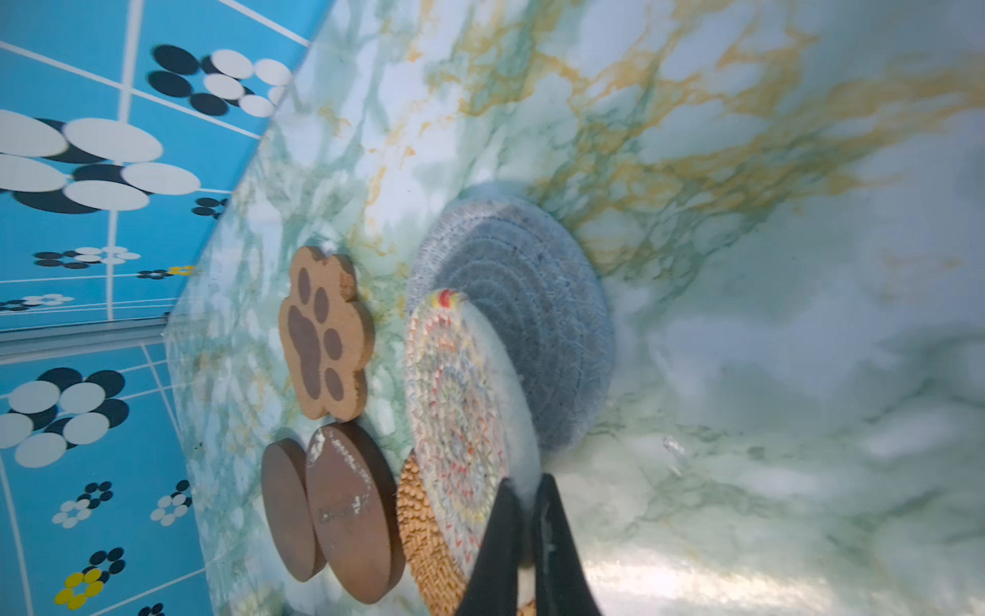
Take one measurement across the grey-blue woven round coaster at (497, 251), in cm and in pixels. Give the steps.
Actual size ≈ 10.2 cm
Edge pixels: (437, 222), (606, 392)
Size in the image = √((606 − 437)² + (392 − 222)²) = 240 px
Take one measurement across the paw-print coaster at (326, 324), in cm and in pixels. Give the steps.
Actual size ≈ 10.4 cm
Edge pixels: (326, 257), (326, 414)
Size in the image = 414 − 257 = 157 px
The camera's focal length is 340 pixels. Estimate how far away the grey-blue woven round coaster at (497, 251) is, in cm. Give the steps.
Depth = focal length × actual size ÷ size in the image = 340 × 10.2 ÷ 240 = 14.4 cm
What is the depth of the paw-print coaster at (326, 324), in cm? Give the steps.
Depth = focal length × actual size ÷ size in the image = 340 × 10.4 ÷ 157 = 22.5 cm
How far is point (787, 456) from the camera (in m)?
0.093
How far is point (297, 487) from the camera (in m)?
0.275
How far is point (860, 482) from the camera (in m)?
0.085
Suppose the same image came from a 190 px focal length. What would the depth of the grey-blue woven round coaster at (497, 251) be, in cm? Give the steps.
Depth = focal length × actual size ÷ size in the image = 190 × 10.2 ÷ 240 = 8.1 cm
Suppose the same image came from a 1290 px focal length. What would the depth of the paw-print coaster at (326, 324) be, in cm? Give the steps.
Depth = focal length × actual size ÷ size in the image = 1290 × 10.4 ÷ 157 = 85.5 cm
